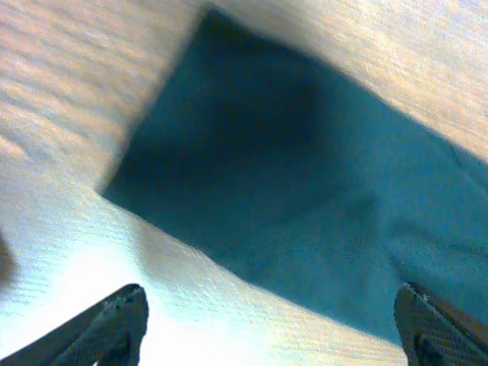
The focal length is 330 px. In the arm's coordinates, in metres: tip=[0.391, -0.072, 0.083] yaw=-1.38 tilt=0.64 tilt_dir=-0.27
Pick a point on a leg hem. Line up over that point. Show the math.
Leg hem: pixel (190, 113)
Going straight down, the gripper lands at: (218, 260)
Error right in the picture ≈ -0.018 m
Error up in the picture ≈ 0.081 m
Picture right, in the arm's axes = (cos(yaw), sin(yaw)) = (cos(-1.38), sin(-1.38)) = (0.190, -0.982)
Picture up, in the arm's axes = (-sin(yaw), cos(yaw)) = (0.982, 0.190)
Move = error right · picture right + error up · picture up = -0.018 · (0.190, -0.982) + 0.081 · (0.982, 0.190) = (0.076, 0.033) m
Goal = tip + move = (0.391, -0.072) + (0.076, 0.033) = (0.467, -0.039) m
Length of the move = √(0.076² + 0.033²) = 0.083 m
Lined up to begin with (within 0.02 m)? 0.083 ≥ 0.02, so no
